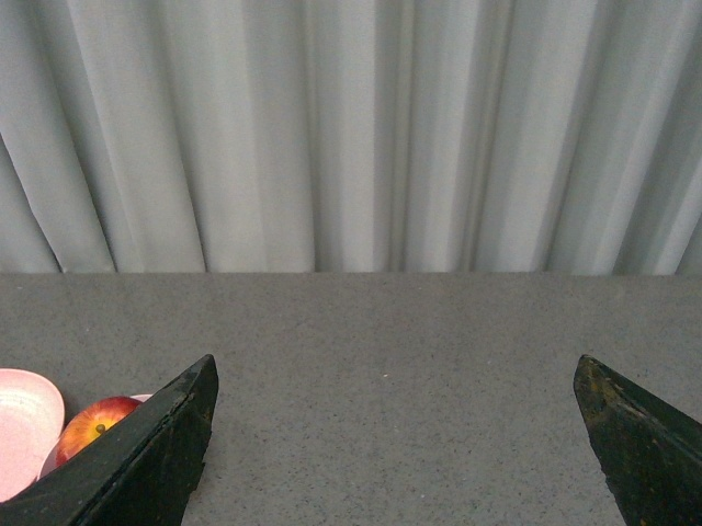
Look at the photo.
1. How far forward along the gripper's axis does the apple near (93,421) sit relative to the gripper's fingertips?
Estimated 157 millimeters.
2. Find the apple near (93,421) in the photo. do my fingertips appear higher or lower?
The fingertips are higher in the photo.
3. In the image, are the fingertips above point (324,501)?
Yes.
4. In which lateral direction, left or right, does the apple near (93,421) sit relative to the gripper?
Hmm, left.
